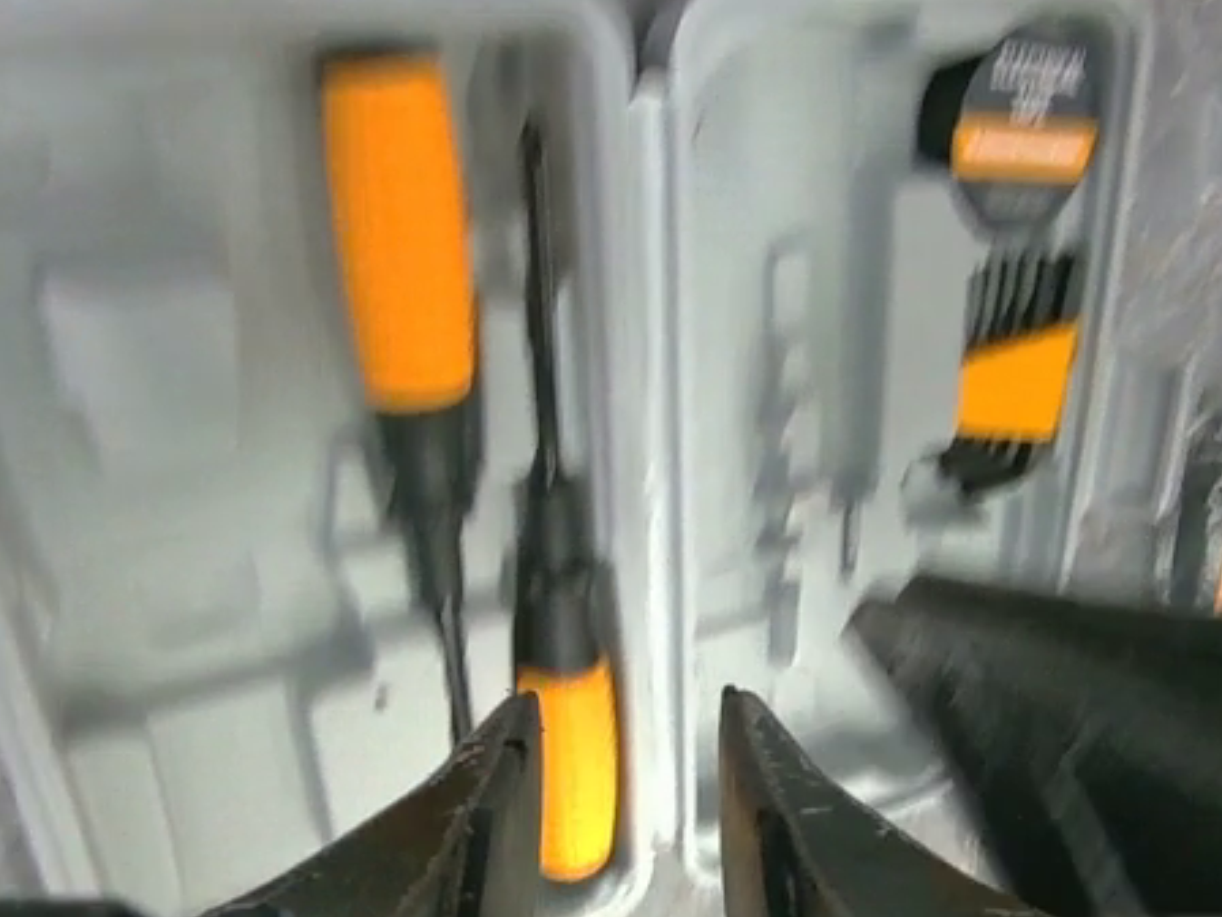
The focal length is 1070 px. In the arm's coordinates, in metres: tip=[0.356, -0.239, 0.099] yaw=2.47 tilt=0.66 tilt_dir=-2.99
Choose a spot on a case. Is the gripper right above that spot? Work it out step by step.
Case: at (61, 183)
Going straight down, the gripper lands at: (458, 558)
Offset right in the picture ≈ -0.057 m
Offset up in the picture ≈ 0.070 m
Picture right, in the arm's axes = (cos(yaw), sin(yaw)) = (cos(2.47), sin(2.47)) = (-0.783, 0.622)
Picture up, in the arm's axes = (-sin(yaw), cos(yaw)) = (-0.622, -0.783)
Move = offset right × picture right + offset up × picture up = -0.057 × (-0.783, 0.622) + 0.070 × (-0.622, -0.783) = (0.001, -0.090) m
Target = tip + move = (0.356, -0.239) + (0.001, -0.090) = (0.357, -0.329) m
Distance to move = √(0.001² + (-0.090)²) = 0.090 m
Lined up (within 0.02 m)? 0.090 ≥ 0.02, so no
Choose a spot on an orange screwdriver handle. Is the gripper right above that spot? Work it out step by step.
Orange screwdriver handle: at (581, 749)
Going straight down, the gripper lands at: (458, 558)
Offset right in the picture ≈ 0.022 m
Offset up in the picture ≈ -0.047 m
Picture right, in the arm's axes = (cos(yaw), sin(yaw)) = (cos(2.47), sin(2.47)) = (-0.783, 0.622)
Picture up, in the arm's axes = (-sin(yaw), cos(yaw)) = (-0.622, -0.783)
Move = offset right × picture right + offset up × picture up = 0.022 × (-0.783, 0.622) + (-0.047) × (-0.622, -0.783) = (0.012, 0.050) m
Target = tip + move = (0.356, -0.239) + (0.012, 0.050) = (0.368, -0.189) m
Distance to move = √(0.012² + 0.050²) = 0.051 m
Lined up (within 0.02 m)? 0.051 ≥ 0.02, so no
